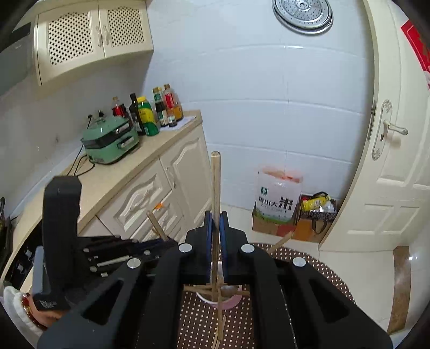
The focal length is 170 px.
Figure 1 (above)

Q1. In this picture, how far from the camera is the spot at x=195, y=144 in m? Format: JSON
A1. {"result_m": 0.992}

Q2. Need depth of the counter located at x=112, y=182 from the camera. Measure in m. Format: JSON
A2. {"result_m": 0.562}

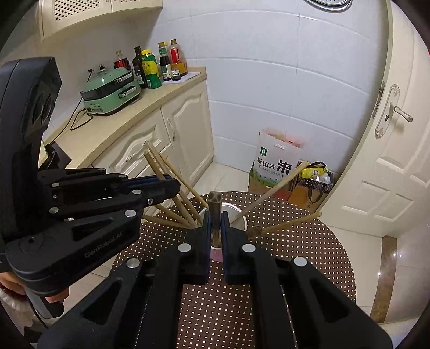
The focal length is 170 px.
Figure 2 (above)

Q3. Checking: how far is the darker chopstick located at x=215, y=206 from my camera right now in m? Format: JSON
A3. {"result_m": 0.114}

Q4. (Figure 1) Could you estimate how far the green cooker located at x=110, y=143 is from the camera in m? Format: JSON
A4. {"result_m": 0.629}

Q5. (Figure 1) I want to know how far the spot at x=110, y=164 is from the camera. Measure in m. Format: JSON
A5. {"result_m": 0.691}

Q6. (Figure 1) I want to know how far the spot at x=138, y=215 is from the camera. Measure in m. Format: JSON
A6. {"result_m": 0.683}

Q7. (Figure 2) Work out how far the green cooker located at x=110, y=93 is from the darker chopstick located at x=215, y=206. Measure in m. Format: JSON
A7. {"result_m": 0.726}

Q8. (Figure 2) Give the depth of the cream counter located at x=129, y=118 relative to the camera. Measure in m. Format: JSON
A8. {"result_m": 0.559}

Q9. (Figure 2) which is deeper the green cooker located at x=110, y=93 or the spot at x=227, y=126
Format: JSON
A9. {"result": "spot at x=227, y=126"}

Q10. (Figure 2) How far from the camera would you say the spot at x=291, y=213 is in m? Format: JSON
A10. {"result_m": 0.348}

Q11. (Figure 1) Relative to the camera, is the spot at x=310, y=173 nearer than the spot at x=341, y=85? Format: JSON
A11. {"result": false}

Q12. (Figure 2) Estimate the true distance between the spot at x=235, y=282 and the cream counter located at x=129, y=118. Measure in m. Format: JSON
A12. {"result_m": 0.658}

